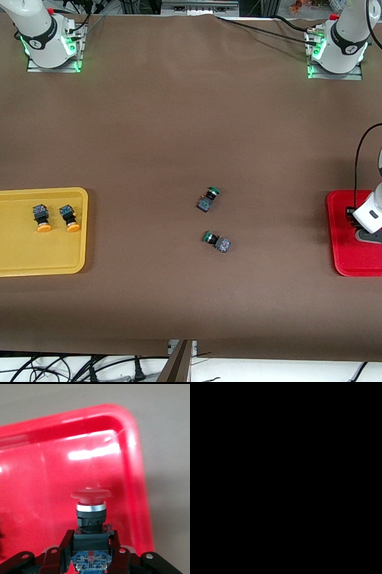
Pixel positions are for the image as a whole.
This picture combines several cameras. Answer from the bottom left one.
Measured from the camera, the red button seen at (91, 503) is 14.6 centimeters away.
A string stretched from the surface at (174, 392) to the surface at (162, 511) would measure 16.2 centimeters.
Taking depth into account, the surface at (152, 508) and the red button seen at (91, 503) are 11.3 centimeters apart.
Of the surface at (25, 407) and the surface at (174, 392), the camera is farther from the surface at (25, 407).
